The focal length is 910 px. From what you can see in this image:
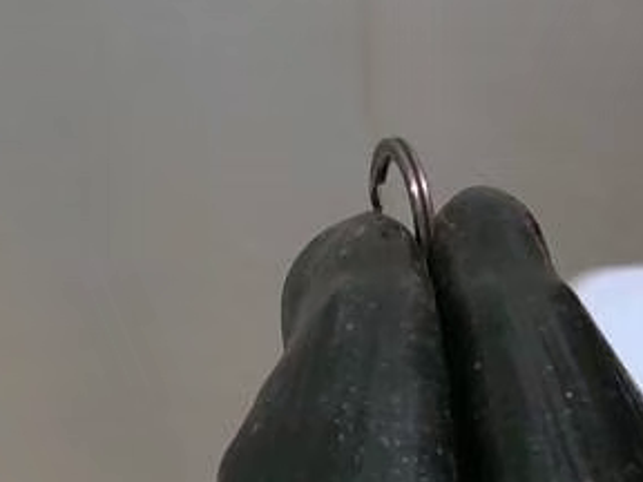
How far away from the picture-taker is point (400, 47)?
689mm

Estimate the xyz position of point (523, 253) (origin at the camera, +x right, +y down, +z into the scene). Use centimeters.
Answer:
(1.9, 0.1, 8.2)

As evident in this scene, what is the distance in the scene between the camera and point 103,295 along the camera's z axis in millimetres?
831

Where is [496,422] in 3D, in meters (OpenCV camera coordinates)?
(0.012, 0.013, 0.063)

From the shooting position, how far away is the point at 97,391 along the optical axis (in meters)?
0.878

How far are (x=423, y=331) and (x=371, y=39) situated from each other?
2.101ft

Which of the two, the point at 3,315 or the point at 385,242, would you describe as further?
the point at 3,315

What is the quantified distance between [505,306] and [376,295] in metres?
0.011

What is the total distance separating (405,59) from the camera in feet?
2.276

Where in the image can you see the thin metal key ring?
(398,175)

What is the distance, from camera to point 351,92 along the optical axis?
712 millimetres

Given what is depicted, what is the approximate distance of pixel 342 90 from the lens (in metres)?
0.712

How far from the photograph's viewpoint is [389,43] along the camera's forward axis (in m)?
0.689

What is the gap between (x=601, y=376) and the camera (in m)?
0.066
